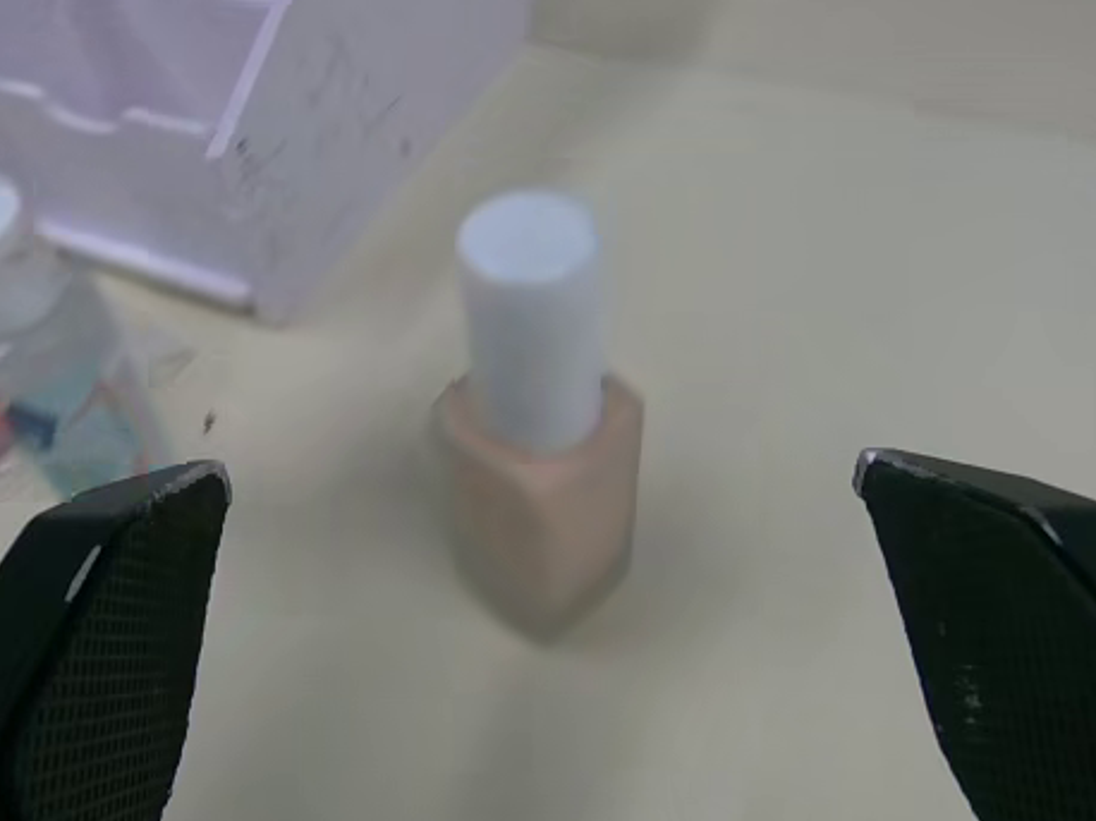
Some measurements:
(1) Does the white cap located at (527, 245) measure less than 0.012 meters from side to side? Write 1 for yes and 0 for no.
Solution: 0
(2) Figure out whether the bottle located at (32, 324) or the white cap located at (527, 245) is nearer the camera.
Solution: white cap
(3) Measure the white cap located at (527, 245) to the bottle located at (32, 324), straight line. In meters, please. Just the number.
Solution: 0.101
